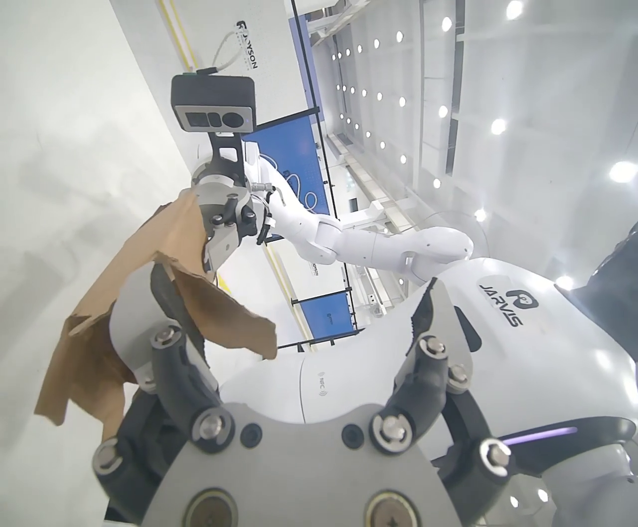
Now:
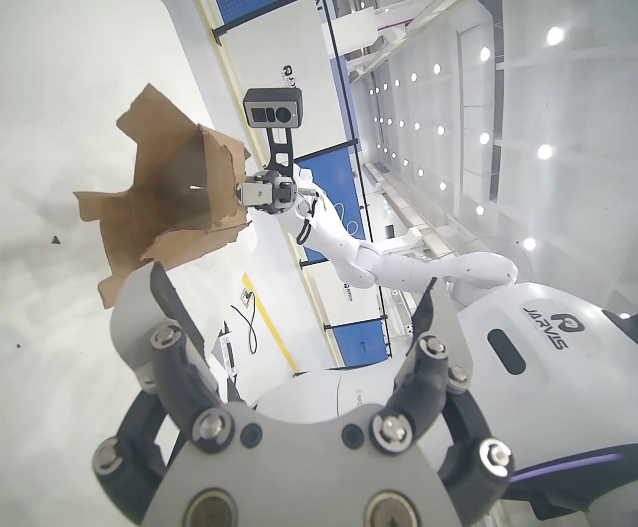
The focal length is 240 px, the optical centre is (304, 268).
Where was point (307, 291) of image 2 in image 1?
[272, 267]
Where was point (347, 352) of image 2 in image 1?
[315, 324]
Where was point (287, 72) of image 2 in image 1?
[241, 28]
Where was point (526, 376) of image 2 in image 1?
[483, 353]
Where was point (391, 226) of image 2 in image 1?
[354, 200]
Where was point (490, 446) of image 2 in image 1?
on the gripper
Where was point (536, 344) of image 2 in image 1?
[492, 321]
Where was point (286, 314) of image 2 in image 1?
[253, 292]
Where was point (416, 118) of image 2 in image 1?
[378, 87]
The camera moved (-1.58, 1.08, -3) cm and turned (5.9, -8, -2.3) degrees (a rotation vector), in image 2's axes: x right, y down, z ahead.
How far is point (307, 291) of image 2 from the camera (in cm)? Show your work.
Match in image 1: (272, 267)
Lens distortion: small
Corrected for the turn = (272, 267) rotated by (-5.9, 8, 2.3) degrees = (305, 291)
Disparity in x = 305 - 307 = -2 px, too small to triangulate
Depth by eye ≈ 380.9 cm
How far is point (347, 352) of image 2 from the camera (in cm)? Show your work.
Match in image 1: (315, 324)
Lens distortion: small
Corrected for the turn = (315, 324) rotated by (-5.9, 8, 2.3) degrees = (347, 353)
Disparity in y = 353 - 352 = 1 px, too small to triangulate
Depth by eye ≈ 422.6 cm
